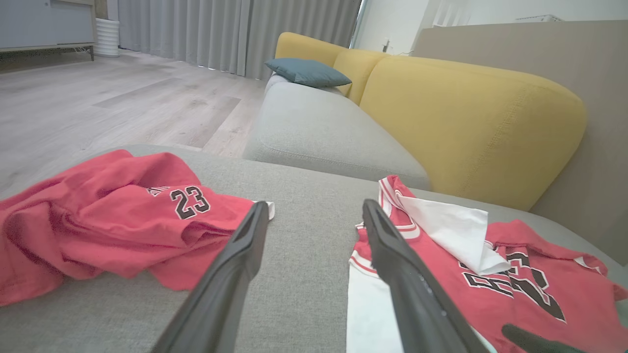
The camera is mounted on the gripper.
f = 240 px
<question>Now find how far the spot at x=270, y=169 is from the spot at x=190, y=34.
(1) 77.3 centimetres
(2) 804.0 centimetres
(3) 368.4 centimetres
(4) 168.8 centimetres</question>
<answer>3</answer>
<question>In terms of distance to the camera, which is greater: the spot at x=554, y=237 or the spot at x=88, y=206?
(1) the spot at x=88, y=206
(2) the spot at x=554, y=237</question>
<answer>2</answer>
<question>need distance the spot at x=573, y=16 to the spot at x=88, y=206
(1) 166.7 centimetres
(2) 80.4 centimetres</question>
<answer>1</answer>
<question>Determine the distance from the spot at x=245, y=115 to the spot at x=155, y=37.
(1) 375.6 centimetres
(2) 103.1 centimetres
(3) 244.1 centimetres
(4) 158.7 centimetres</question>
<answer>3</answer>
<question>the camera and the spot at x=245, y=115 less than 300 centimetres apart?
(1) No
(2) Yes</question>
<answer>2</answer>
<question>Tell which is farther away: the spot at x=190, y=34 or the spot at x=573, y=16.
(1) the spot at x=190, y=34
(2) the spot at x=573, y=16</question>
<answer>1</answer>
